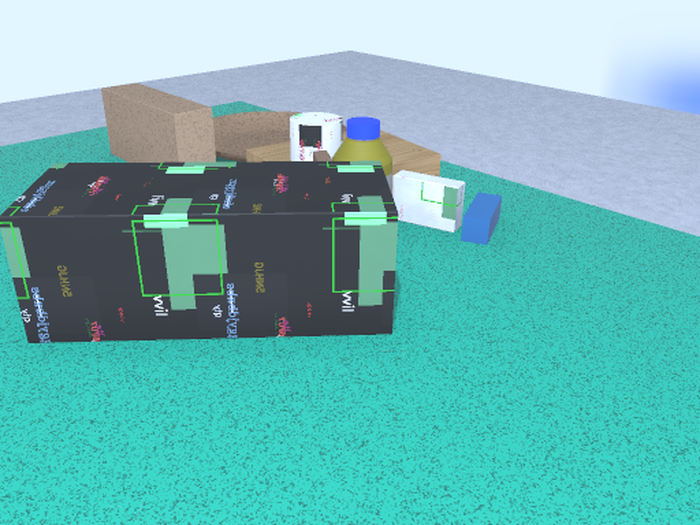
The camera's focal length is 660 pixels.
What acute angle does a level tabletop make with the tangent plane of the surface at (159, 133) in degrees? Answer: 90 degrees
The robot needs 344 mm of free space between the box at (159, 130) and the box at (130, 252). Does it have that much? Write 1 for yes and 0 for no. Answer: 0
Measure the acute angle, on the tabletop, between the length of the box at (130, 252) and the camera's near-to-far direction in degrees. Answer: 86 degrees
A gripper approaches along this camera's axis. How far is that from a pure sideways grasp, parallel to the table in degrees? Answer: 27 degrees
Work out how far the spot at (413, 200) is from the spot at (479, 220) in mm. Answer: 72 mm
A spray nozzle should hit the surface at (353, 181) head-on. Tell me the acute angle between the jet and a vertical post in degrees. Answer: 0 degrees
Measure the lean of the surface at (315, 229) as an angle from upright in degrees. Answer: 0 degrees
